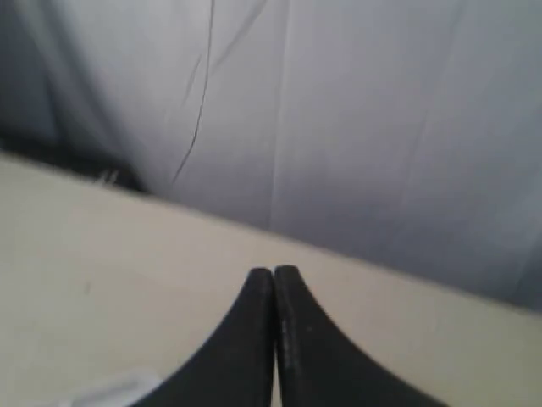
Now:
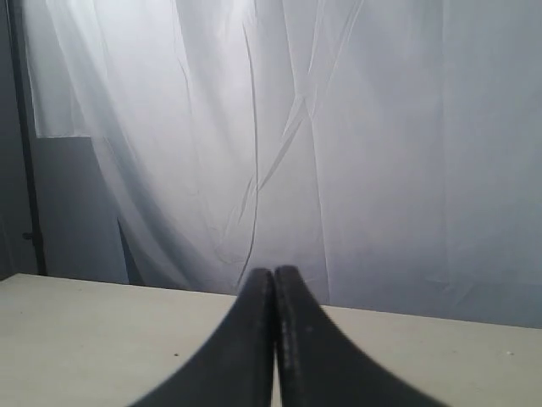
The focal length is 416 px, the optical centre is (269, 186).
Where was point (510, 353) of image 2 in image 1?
[441, 321]
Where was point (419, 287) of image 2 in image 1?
[366, 218]
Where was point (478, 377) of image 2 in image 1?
[405, 349]
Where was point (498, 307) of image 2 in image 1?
[439, 250]
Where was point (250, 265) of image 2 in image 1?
[191, 162]
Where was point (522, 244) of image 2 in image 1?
[485, 200]
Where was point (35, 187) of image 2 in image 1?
out of view
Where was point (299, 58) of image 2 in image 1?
out of view
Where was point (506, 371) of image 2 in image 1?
[433, 345]
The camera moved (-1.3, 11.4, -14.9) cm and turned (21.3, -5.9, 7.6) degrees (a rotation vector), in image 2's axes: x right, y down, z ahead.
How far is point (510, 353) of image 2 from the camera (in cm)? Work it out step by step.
Same point in image 1: (441, 321)
Lens distortion: small
Without the rotation = (441, 321) rotated by (-21.3, 5.9, -7.6) degrees = (574, 504)
Disparity in y = 504 - 353 = 151 px
Pixels from centre = 504 - 186 = 318 px
Depth = (focal length × move down - pixels from centre × move ahead) / disparity = (416 × 11.4 - 318 × (-14.9)) / 151 = (4742.4 - (-4738.2)) / 151 = 9480.6 / 151 = 62.8 cm
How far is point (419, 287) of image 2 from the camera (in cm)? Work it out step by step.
Same point in image 1: (366, 218)
Lens distortion: small
Without the rotation = (366, 218) rotated by (-21.3, 5.9, -7.6) degrees = (440, 371)
Disparity in y = 371 - 287 = 84 px
Pixels from centre = 371 - 186 = 185 px
Depth = (focal length × move down - pixels from centre × move ahead) / disparity = (416 × 11.4 - 185 × (-14.9)) / 84 = (4742.4 - (-2756.5)) / 84 = 7498.9 / 84 = 89.3 cm
